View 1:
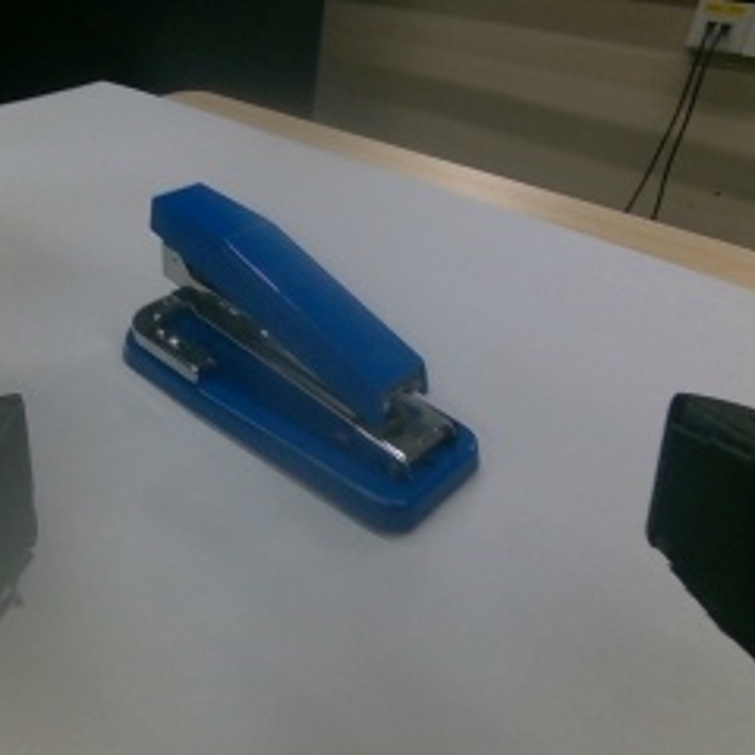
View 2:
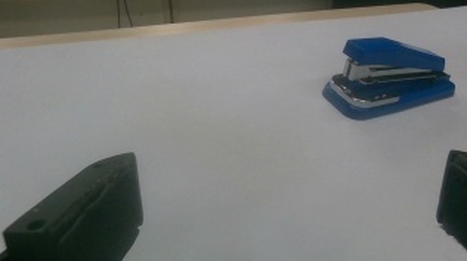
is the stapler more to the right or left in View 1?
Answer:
Left.
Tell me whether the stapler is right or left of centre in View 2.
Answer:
Right.
